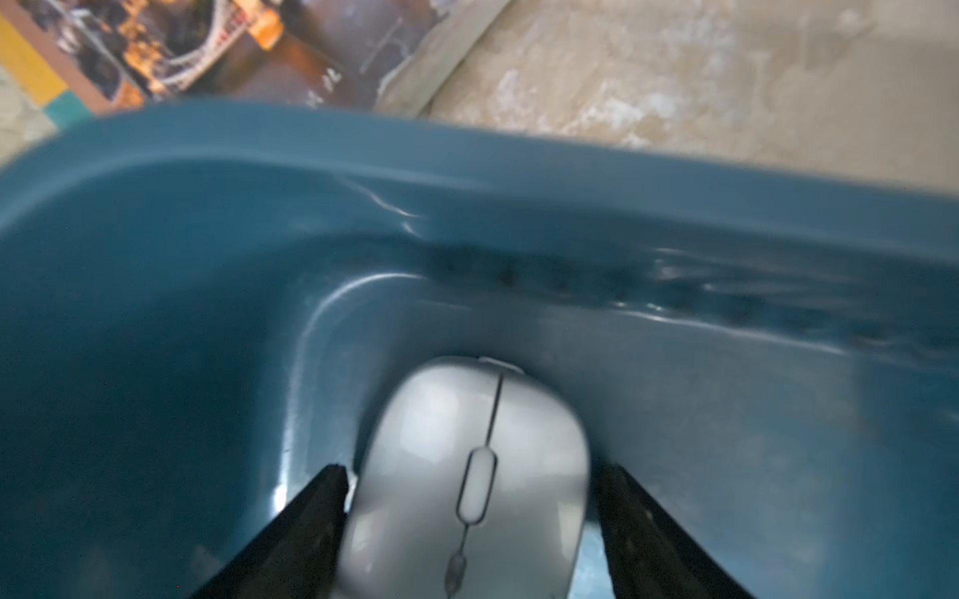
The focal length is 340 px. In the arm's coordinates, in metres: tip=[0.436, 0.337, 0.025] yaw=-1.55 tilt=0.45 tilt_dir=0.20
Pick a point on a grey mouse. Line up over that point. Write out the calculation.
Grey mouse: pixel (467, 467)
Where the gripper would land: (475, 488)
Error right in the image: about -0.001 m
Error up in the image: about 0.014 m
Image right, in the arm's axes = (cos(yaw), sin(yaw)) = (cos(-1.55), sin(-1.55)) = (0.021, -1.000)
Image up, in the arm's axes = (-sin(yaw), cos(yaw)) = (1.000, 0.021)
Move = error right * image right + error up * image up = -0.001 * (0.021, -1.000) + 0.014 * (1.000, 0.021) = (0.014, 0.001) m
New position = tip + move = (0.436, 0.337) + (0.014, 0.001) = (0.450, 0.338) m
Length of the move = sqrt(0.014^2 + 0.001^2) = 0.014 m
Lined up to begin with (within 0.02 m)? 0.014 < 0.02, so yes
